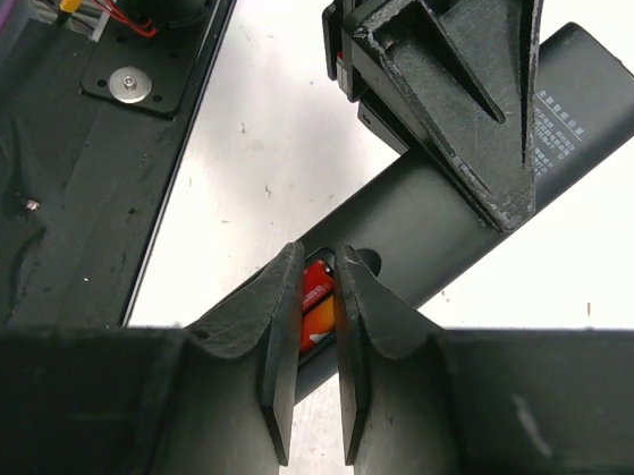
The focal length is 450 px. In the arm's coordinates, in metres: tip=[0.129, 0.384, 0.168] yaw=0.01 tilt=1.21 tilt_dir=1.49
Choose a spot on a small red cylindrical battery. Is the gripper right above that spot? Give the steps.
Small red cylindrical battery: at (319, 282)
Spot straight below the gripper: (316, 257)
Gap right in the picture ~ -0.001 m
Gap up in the picture ~ -0.010 m
Picture right, in the arm's axes = (cos(yaw), sin(yaw)) = (cos(0.01), sin(0.01)) = (1.000, 0.010)
Picture up, in the arm's axes = (-sin(yaw), cos(yaw)) = (-0.010, 1.000)
Move = gap right * picture right + gap up * picture up = -0.001 * (1.000, 0.010) + (-0.010) * (-0.010, 1.000) = (-0.001, -0.010) m
Target = tip + move = (0.129, 0.384) + (-0.001, -0.010) = (0.128, 0.374) m
Distance to move = sqrt((-0.001)**2 + (-0.010)**2) = 0.010 m
Lined up (within 0.02 m)? 0.010 < 0.02, so yes
